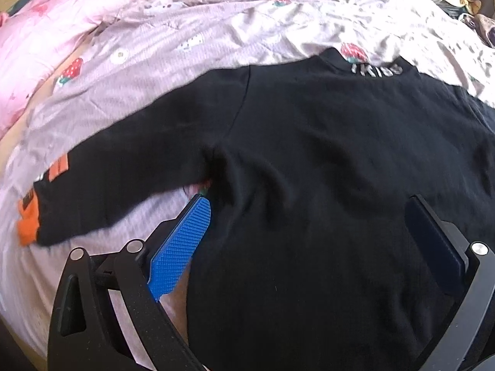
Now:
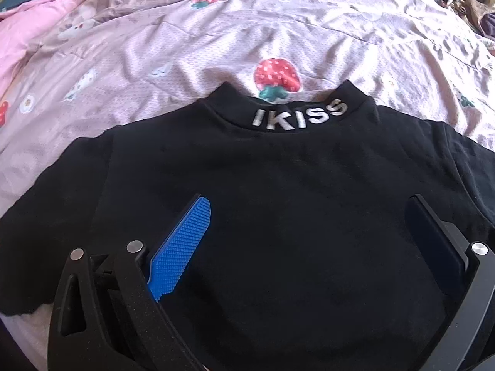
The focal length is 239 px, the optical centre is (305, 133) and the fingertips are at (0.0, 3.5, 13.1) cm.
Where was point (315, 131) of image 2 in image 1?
[388, 78]
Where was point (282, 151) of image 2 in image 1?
[372, 84]
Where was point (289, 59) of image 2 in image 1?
[357, 44]
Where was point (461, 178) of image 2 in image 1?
[475, 115]
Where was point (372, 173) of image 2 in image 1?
[422, 102]
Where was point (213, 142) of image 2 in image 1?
[330, 77]
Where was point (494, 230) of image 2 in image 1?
out of view
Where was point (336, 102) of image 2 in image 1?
[395, 66]
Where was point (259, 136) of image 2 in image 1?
[357, 76]
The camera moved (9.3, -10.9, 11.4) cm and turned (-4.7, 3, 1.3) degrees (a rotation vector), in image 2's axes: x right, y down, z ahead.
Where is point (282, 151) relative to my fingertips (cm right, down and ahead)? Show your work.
In image 1: (372, 84)
Lens distortion: small
Without the rotation = (372, 84) rotated by (4.7, -3, -1.3) degrees = (359, 63)
Disparity in y = 63 - 151 = -88 px
Pixels from centre = 63 - 133 = -70 px
Depth = (focal length × move down - pixels from centre × move ahead) / disparity = (239 × (-10.9) - (-70) × 11.4) / (-88) = (-2605.1 - (-798)) / (-88) = -1807.1 / (-88) = 20.5 cm
Right of the camera = (x - centre x) × depth / focal length = (282 - 305) × 20.5 / 239 = -2.0 cm
Down from the camera = (y - centre y) × depth / focal length = (151 - 133) × 20.5 / 239 = 1.5 cm
Offset = (right, down, depth) - fingertips = (-2.0, 1.5, 20.5) - (0.0, 3.5, 13.1) = (-2.0, -2.0, 7.4) cm
Is that point where the fingertips would close? no
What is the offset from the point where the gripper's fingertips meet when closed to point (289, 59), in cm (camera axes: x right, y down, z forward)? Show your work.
In image 1: (357, 44)
Lens distortion: too large to triangulate
Depth by eye ≈ 29.3 cm
Right of the camera ≈ -2.0 cm
Down from the camera ≈ -9.4 cm
Offset = (right, down, depth) - fingertips = (-2.0, -9.4, 29.3) - (0.0, 3.5, 13.1) = (-2.0, -12.9, 16.2) cm
Is that point where the fingertips would close? no
